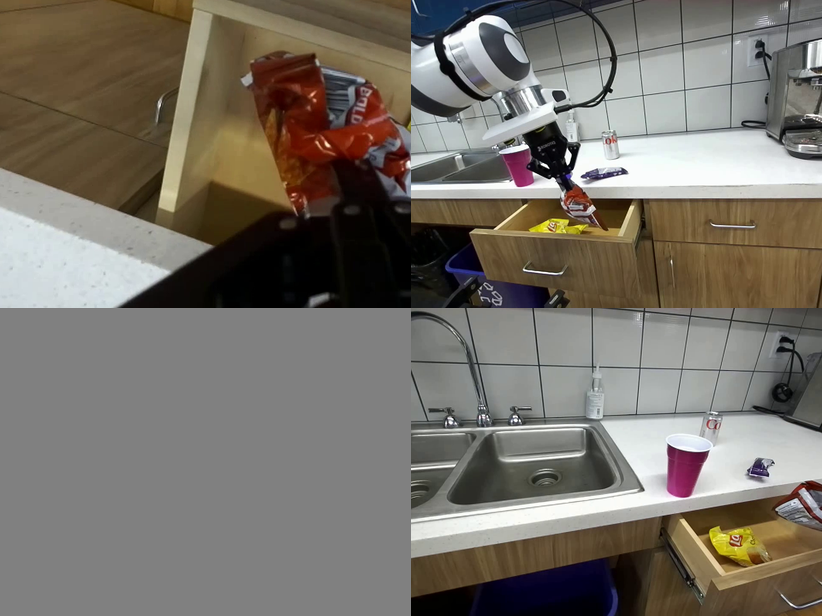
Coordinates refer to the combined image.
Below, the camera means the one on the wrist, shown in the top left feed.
Depth ordering question: pixel (173,244) in front of the red bag at (337,131) relative to the camera? Answer: No.
Would pixel (256,151) be farther from the viewpoint than pixel (175,68)? Answer: No.
How much more depth does pixel (305,11) have than pixel (320,167)? Reply in plain English. Answer: Pixel (305,11) sits 8.2 cm further back.
Identify the one closer to the camera: pixel (232,215) or pixel (18,283). Reply in plain English. Answer: Pixel (18,283), by the look of it.
distance from the red bag at (337,131) to pixel (256,151)? Reply in plain English. Answer: About 25.1 cm.
Between pixel (18,283) and pixel (175,68), what's the distance? Reply in plain English. Answer: Somewhere around 47.1 cm.
